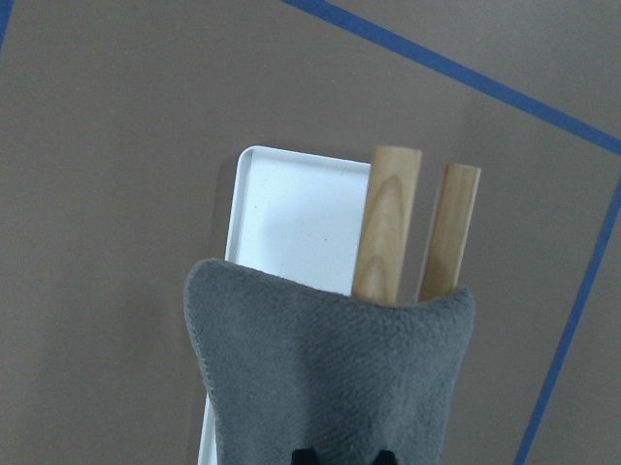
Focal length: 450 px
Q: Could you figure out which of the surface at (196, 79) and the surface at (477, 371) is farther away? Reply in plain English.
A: Of the two, the surface at (196, 79) and the surface at (477, 371), the farther is the surface at (477, 371).
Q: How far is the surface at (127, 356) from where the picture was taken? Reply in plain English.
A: The distance from the camera to the surface at (127, 356) comes out to 25.4 cm.
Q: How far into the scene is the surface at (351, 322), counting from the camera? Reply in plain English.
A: The distance from the camera to the surface at (351, 322) is 13.2 cm.
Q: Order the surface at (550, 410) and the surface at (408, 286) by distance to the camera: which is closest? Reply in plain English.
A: Comparing the surface at (550, 410) with the surface at (408, 286), the nearer to the camera is the surface at (408, 286).
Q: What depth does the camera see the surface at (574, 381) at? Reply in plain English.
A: Looking through the camera, the surface at (574, 381) is about 34.6 cm away.
